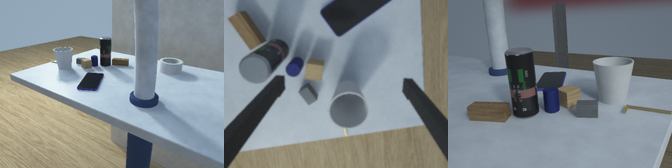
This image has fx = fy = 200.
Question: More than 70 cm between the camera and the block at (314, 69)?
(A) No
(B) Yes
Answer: A

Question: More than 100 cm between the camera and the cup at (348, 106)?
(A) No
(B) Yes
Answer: A

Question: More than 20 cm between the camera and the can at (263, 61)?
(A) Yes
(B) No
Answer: A

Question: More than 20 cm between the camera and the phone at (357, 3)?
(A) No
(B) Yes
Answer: B

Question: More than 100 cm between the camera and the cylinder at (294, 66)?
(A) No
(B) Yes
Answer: A

